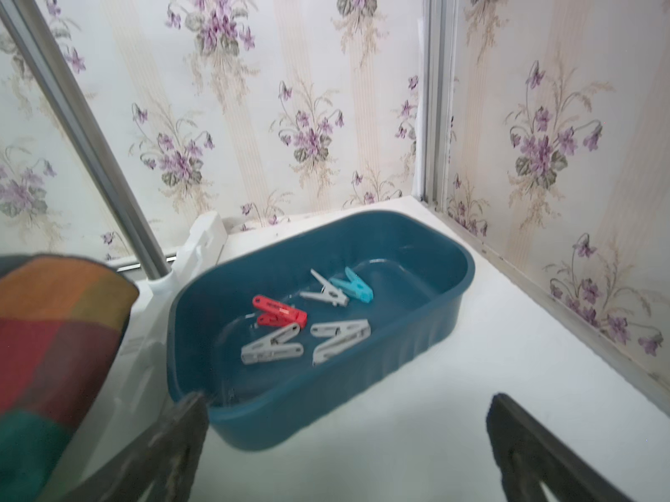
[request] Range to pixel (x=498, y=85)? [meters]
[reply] 0.355 m.
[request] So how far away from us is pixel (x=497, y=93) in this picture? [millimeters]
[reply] 361 mm.
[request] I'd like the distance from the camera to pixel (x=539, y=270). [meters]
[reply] 0.351 m.
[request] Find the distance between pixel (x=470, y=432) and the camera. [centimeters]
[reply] 18.9 cm.
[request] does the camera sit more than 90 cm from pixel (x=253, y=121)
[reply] No.
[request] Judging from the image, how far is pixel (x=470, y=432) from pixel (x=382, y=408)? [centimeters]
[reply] 6.0 cm.
